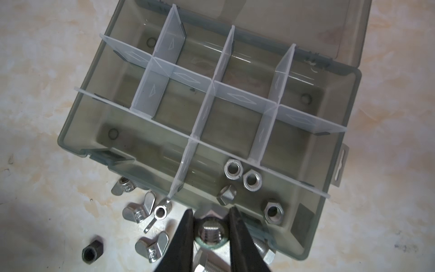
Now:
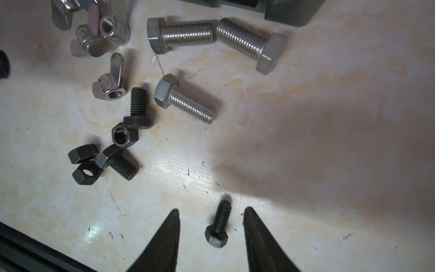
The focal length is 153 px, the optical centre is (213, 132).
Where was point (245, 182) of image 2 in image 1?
out of view
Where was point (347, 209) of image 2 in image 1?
out of view
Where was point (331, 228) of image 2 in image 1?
out of view
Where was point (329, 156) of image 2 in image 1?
out of view
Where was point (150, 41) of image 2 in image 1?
hidden
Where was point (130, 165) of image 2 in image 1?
out of view
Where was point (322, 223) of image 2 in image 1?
out of view
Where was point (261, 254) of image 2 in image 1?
on the gripper
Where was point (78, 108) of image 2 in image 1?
[116, 257]
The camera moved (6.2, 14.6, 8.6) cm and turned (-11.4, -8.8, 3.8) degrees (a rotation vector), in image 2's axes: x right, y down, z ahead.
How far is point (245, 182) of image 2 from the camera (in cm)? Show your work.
Same point in image 1: out of view, so can't triangulate
Depth ≈ 13.5 cm
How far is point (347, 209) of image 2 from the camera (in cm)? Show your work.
Same point in image 1: out of view, so can't triangulate
Depth ≈ 12.0 cm
